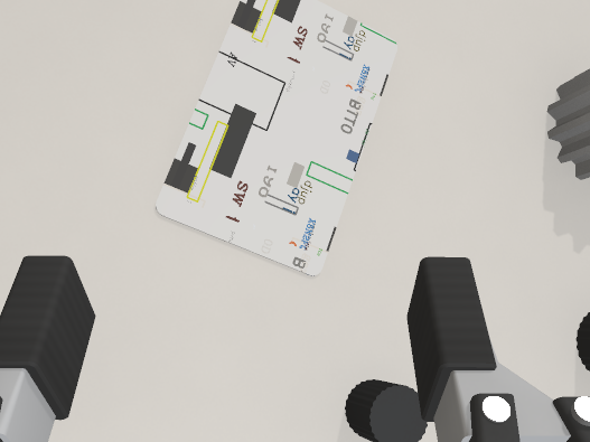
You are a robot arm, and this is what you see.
1. depth of the cap near (385, 414)
I need it in centimetres. A rough figure will do. Reply in plain English.
Looks like 17 centimeters.
2. Checking: how far is the card near (279, 127) from the cap near (385, 414)? I need it in centimetres. A rough figure will do. Reply in plain English.
approx 9 centimeters
3. Compute the depth of the card near (279, 127) in camera coordinates. I need it in centimetres. A rough figure will do. Reply in plain English.
Looks like 19 centimeters.
4. Compute the norm of the vector from the spot at (380, 107) to the spot at (302, 208). I need it in centimetres. A rough figure will do. Reply in plain English.
Roughly 4 centimeters in a straight line.
5. What's the camera depth reading for the spot at (429, 10)? I need it in centimetres. A rough figure will do. Reply in plain English.
About 21 centimeters from the camera.
6. Estimate the real-world distance between the spot at (429, 10) and the spot at (492, 232). I need it in centimetres. A rough figure will do. Reply in plain English.
About 8 centimeters apart.
7. What distance separates the spot at (527, 212) from the camera? I need it in centimetres. A rough figure will do. Reply in plain English.
Approximately 21 centimeters.
8. Give me the range from the camera to the spot at (492, 232). I need it in centimetres. A rough figure will do. Reply in plain English.
Close to 21 centimeters.
